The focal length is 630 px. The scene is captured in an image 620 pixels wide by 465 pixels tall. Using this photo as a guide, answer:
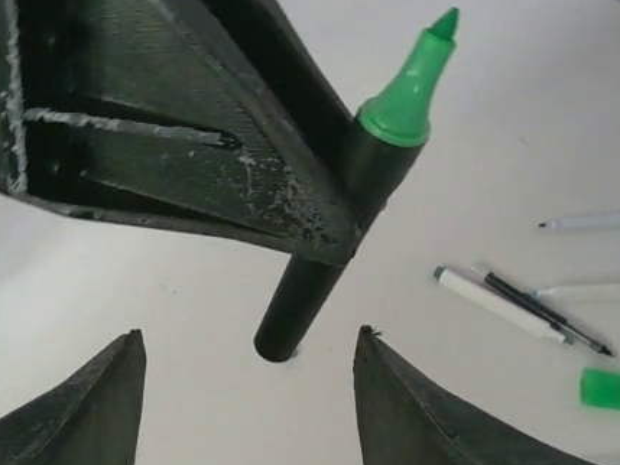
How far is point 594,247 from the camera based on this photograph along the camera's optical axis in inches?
19.89

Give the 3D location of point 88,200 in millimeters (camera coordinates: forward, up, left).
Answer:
(151, 8, 55)

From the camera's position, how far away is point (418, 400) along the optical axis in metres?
0.101

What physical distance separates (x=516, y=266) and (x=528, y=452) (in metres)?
0.442

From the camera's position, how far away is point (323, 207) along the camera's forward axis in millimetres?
141

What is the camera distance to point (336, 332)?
492mm

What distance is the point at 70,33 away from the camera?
139 millimetres

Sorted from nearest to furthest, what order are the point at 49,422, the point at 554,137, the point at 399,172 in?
1. the point at 49,422
2. the point at 399,172
3. the point at 554,137

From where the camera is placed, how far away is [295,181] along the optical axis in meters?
0.140

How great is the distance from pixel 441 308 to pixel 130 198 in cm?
37.6

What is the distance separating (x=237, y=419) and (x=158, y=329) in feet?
0.345

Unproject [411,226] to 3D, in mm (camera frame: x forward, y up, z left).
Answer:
(533, 5, -83)

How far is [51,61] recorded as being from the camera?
13.7 centimetres

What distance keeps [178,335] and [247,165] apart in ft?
1.278

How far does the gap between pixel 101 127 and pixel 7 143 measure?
2.1 centimetres

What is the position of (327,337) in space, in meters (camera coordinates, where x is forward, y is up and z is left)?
(0.491, -0.083, -0.013)

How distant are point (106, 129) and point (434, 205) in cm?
42.4

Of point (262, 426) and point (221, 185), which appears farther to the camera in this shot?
point (262, 426)

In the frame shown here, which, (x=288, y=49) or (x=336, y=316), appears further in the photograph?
(x=336, y=316)

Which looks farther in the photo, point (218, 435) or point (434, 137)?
point (434, 137)

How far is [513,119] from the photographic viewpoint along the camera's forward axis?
578mm

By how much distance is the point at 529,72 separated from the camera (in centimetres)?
60.2

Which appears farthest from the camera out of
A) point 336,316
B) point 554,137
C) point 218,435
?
point 554,137
